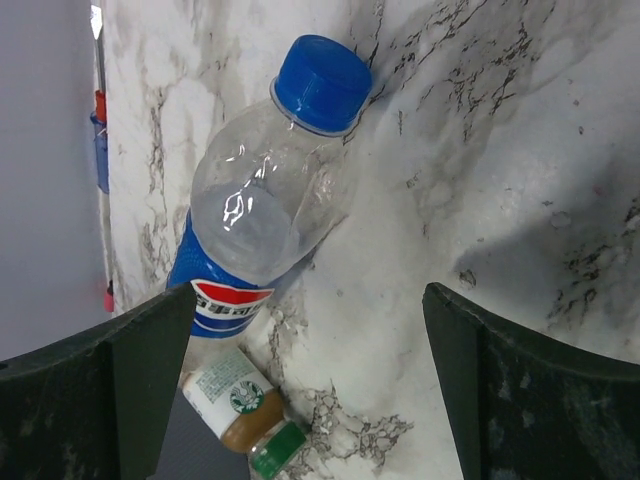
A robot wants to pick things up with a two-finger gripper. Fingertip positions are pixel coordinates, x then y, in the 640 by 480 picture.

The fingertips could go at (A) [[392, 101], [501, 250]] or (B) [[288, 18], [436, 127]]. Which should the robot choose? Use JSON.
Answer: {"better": "B", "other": "finger_hits_object"}

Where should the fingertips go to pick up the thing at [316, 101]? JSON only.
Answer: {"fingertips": [[348, 143], [359, 10]]}

